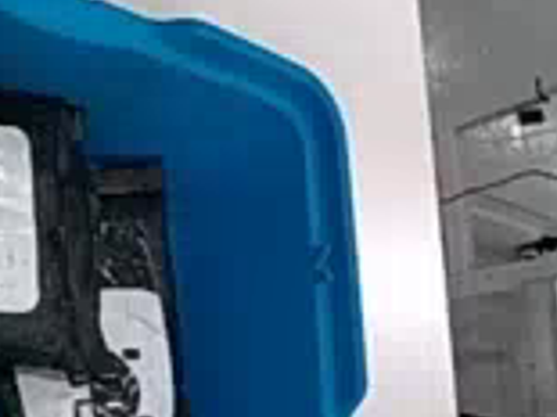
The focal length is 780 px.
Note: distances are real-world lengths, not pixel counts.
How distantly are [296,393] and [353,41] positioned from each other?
248 mm

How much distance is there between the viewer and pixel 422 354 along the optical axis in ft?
1.44

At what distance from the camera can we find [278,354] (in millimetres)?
280

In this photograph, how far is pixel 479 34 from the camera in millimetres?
2377

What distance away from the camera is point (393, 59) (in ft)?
1.59

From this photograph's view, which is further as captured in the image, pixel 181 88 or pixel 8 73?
pixel 181 88

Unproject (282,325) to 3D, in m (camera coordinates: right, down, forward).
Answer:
(0.001, 0.042, 0.282)

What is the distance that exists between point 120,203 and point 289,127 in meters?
0.07

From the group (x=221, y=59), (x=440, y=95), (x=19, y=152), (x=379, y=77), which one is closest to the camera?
(x=19, y=152)

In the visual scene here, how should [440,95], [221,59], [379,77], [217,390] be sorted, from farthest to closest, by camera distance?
1. [440,95]
2. [379,77]
3. [217,390]
4. [221,59]

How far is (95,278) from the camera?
24.4cm

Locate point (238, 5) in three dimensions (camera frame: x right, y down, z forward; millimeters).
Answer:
(-21, -102, 393)

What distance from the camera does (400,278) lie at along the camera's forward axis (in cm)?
44.0

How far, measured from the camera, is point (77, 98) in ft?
0.84

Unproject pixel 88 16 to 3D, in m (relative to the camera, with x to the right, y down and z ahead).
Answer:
(-0.057, -0.057, 0.229)

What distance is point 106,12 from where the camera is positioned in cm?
23.4

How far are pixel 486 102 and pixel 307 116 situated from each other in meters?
2.13

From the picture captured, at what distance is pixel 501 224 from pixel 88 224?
5.802 feet

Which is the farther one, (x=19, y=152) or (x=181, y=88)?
(x=181, y=88)

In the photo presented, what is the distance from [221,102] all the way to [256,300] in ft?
0.24

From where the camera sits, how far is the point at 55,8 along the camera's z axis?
22.2 centimetres

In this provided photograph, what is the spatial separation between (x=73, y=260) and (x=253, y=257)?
0.08m
